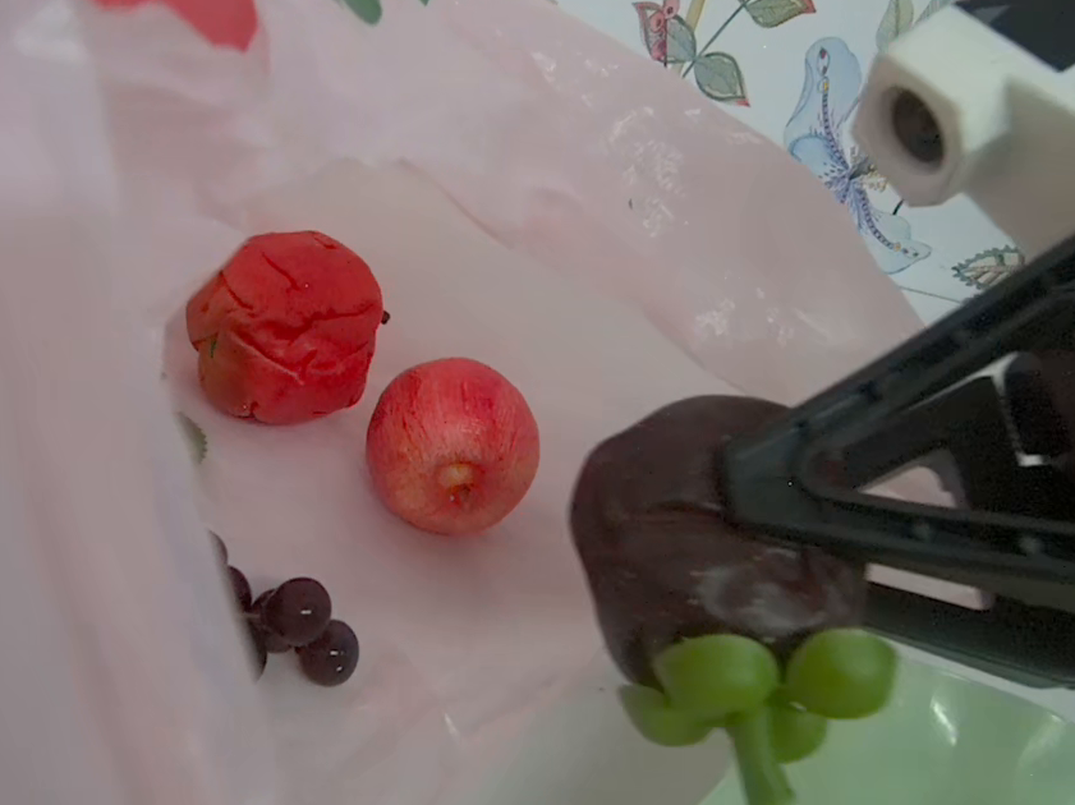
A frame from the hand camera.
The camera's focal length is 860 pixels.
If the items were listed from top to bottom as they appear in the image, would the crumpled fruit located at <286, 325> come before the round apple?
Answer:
yes
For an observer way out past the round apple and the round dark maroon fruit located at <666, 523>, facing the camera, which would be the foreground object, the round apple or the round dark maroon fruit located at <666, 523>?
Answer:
the round apple
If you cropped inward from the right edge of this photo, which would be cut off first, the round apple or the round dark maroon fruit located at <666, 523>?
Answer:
the round dark maroon fruit
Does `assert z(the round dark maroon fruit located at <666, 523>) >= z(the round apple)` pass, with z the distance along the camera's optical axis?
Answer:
no
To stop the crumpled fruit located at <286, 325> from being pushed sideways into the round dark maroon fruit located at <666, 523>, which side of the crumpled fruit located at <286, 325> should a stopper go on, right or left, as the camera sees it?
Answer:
right
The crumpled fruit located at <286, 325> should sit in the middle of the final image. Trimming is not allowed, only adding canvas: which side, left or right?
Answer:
left
